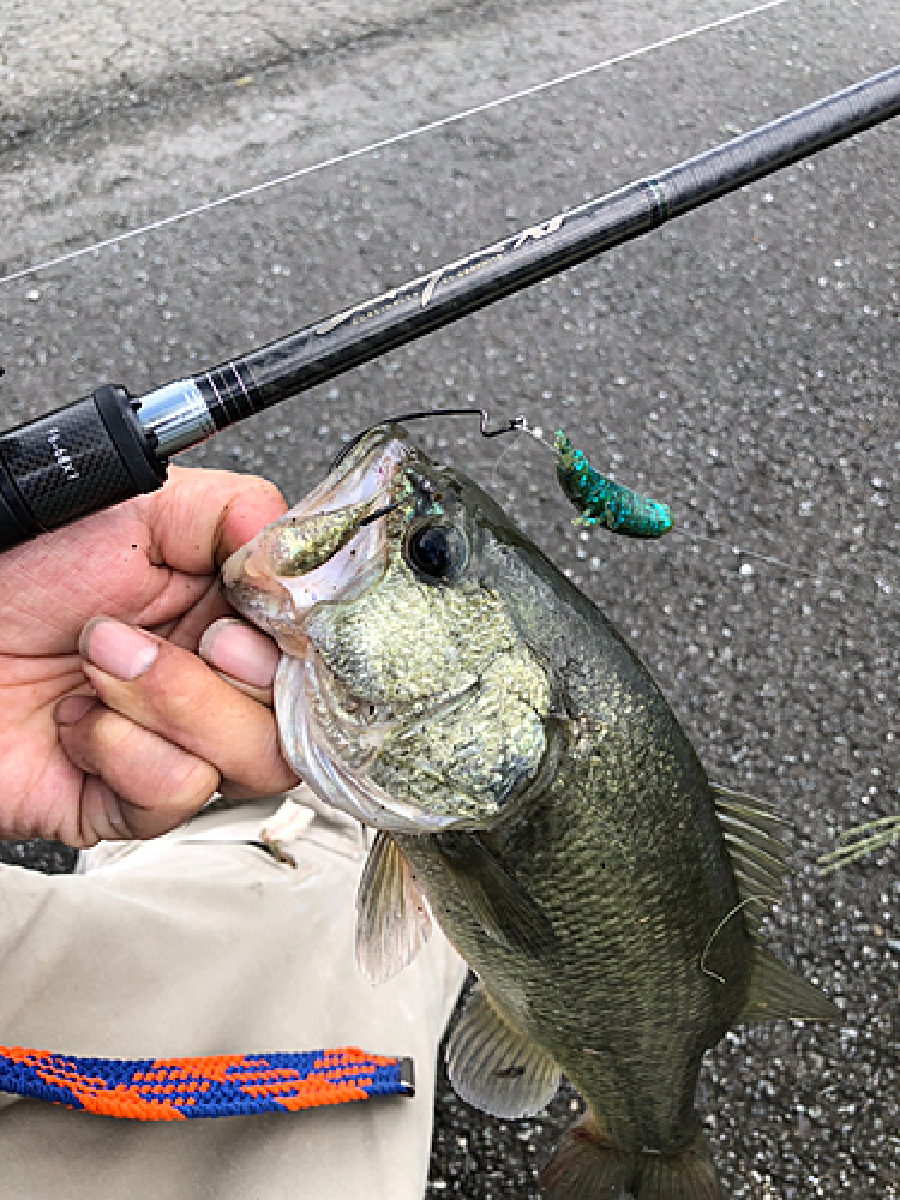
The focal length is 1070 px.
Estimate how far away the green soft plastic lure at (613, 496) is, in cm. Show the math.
Endpoints: (554, 445), (672, 528)
Real span ≈ 3.4 cm
Span in the image = √((672 - 554)² + (528 - 445)²) = 144 px
Depth = focal length × real span / span in the image = 1070 × 3.4 / 144 = 25.3 cm
